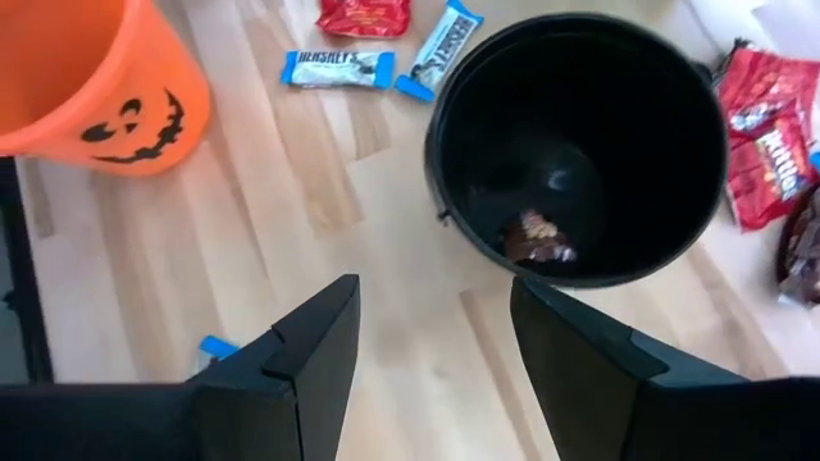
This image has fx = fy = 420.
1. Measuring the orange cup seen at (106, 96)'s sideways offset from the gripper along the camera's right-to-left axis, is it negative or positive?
positive
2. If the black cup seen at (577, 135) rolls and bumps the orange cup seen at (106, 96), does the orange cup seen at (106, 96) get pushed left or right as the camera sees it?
left
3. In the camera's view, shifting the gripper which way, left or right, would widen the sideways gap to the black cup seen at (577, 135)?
left
